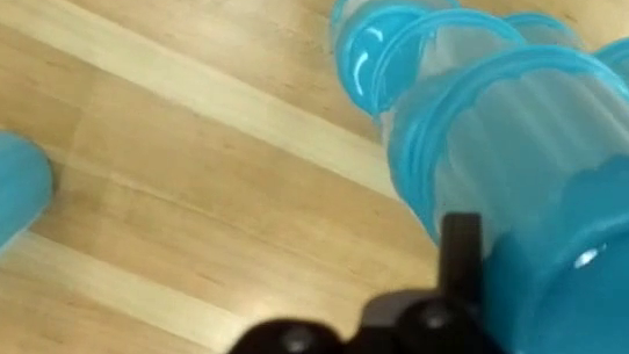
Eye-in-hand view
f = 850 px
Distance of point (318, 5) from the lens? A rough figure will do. 474 mm
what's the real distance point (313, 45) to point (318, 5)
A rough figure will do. 22 mm
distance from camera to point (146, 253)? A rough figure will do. 517 mm
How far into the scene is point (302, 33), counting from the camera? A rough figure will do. 478 mm
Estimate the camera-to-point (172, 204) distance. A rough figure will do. 509 mm
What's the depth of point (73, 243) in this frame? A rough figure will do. 520 mm
